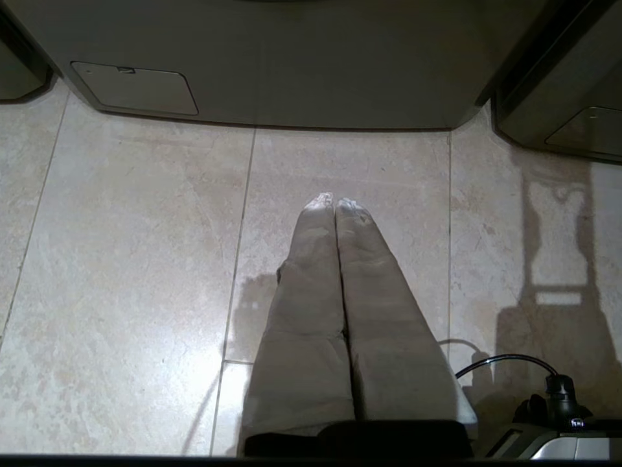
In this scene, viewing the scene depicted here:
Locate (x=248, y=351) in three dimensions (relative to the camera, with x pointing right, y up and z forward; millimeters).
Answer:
(-93, -174, 630)

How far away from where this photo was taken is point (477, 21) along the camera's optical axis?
483 millimetres

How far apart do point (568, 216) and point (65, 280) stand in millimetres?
802

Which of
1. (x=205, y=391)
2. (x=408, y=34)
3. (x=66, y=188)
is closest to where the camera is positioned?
(x=408, y=34)

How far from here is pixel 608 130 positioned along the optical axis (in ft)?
2.101

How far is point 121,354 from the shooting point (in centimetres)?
61.7

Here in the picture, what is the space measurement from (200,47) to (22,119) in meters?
0.395

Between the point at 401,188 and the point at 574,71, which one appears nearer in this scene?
the point at 574,71

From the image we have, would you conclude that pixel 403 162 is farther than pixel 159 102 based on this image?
Yes

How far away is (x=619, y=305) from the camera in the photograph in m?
0.674

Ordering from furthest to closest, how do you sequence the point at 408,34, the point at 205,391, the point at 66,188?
the point at 66,188 > the point at 205,391 > the point at 408,34

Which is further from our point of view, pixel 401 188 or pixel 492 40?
pixel 401 188

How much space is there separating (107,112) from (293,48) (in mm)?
359

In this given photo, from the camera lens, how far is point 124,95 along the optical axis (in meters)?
0.636

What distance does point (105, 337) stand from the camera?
62.2cm

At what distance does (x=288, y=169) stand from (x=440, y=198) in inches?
9.91

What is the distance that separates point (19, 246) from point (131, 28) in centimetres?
39.0

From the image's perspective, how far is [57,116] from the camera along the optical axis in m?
0.707

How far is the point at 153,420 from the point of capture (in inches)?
23.47

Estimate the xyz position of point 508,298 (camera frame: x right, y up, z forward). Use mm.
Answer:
(303, -99, 667)

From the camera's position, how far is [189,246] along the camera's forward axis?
0.663 meters

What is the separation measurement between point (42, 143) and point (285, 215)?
1.381 feet

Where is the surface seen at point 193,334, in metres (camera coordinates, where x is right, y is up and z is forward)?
(-0.175, -0.149, 0.629)
